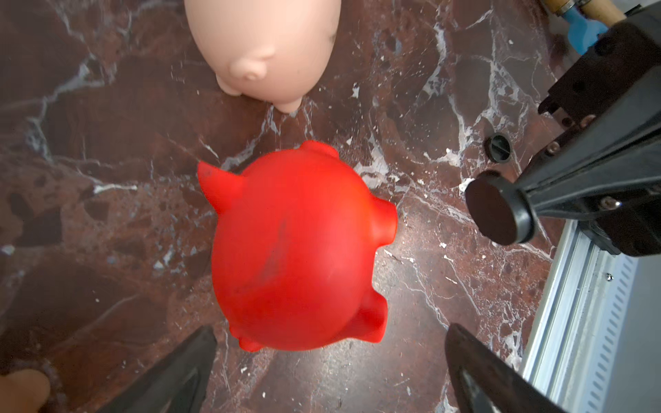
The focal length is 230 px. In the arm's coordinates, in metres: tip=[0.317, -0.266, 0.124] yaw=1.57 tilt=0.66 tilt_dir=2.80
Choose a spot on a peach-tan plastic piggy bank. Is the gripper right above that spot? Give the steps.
Peach-tan plastic piggy bank: at (265, 42)
Going straight down, the gripper lands at: (322, 325)
Gap right in the picture ~ -0.031 m
Gap up in the picture ~ 0.142 m
Picture right, in the arm's axes = (cos(yaw), sin(yaw)) = (cos(1.57), sin(1.57)) = (0.001, 1.000)
Picture up, in the arm's axes = (-sin(yaw), cos(yaw)) = (-1.000, 0.001)
Move = gap right * picture right + gap up * picture up = -0.031 * (0.001, 1.000) + 0.142 * (-1.000, 0.001) = (-0.142, -0.031) m
Target = tip + move = (0.317, -0.266) + (-0.142, -0.031) = (0.175, -0.297) m
Length of the move = sqrt((-0.142)**2 + (-0.031)**2) = 0.145 m
Lined up (within 0.02 m)? 0.145 >= 0.02, so no
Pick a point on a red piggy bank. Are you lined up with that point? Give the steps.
Red piggy bank: at (304, 228)
Going straight down, the gripper lands at: (322, 325)
Gap right in the picture ~ -0.010 m
Gap up in the picture ~ 0.042 m
Picture right, in the arm's axes = (cos(yaw), sin(yaw)) = (cos(1.57), sin(1.57)) = (0.001, 1.000)
Picture up, in the arm's axes = (-sin(yaw), cos(yaw)) = (-1.000, 0.001)
Move = gap right * picture right + gap up * picture up = -0.010 * (0.001, 1.000) + 0.042 * (-1.000, 0.001) = (-0.042, -0.010) m
Target = tip + move = (0.317, -0.266) + (-0.042, -0.010) = (0.275, -0.276) m
Length of the move = sqrt((-0.042)**2 + (-0.010)**2) = 0.043 m
Lined up (within 0.02 m)? 0.043 >= 0.02, so no
